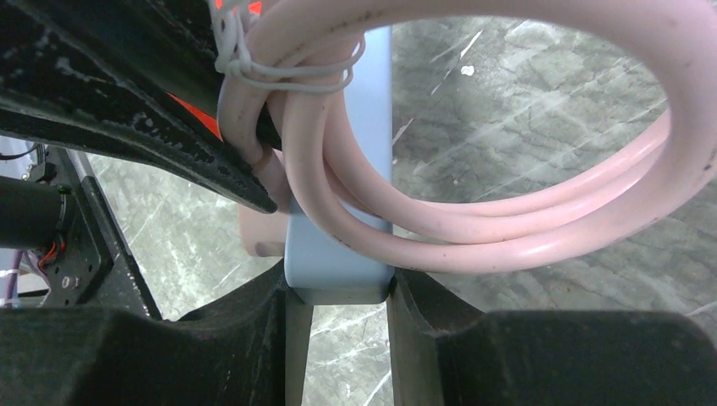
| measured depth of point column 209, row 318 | 70 millimeters. |
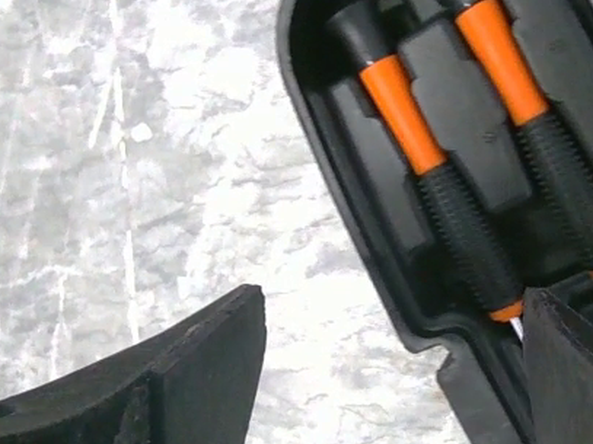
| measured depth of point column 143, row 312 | 253 millimeters. |
